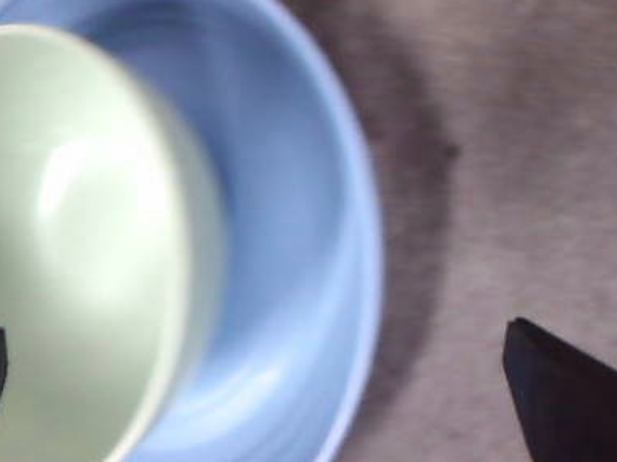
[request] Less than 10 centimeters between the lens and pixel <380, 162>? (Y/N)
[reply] N.
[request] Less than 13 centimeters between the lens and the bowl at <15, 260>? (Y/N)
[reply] N.
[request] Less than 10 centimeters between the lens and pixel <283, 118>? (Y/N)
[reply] N.
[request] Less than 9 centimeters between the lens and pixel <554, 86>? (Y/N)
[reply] N.
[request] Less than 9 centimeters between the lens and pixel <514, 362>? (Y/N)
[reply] N.
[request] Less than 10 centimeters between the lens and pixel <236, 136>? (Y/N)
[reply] N.
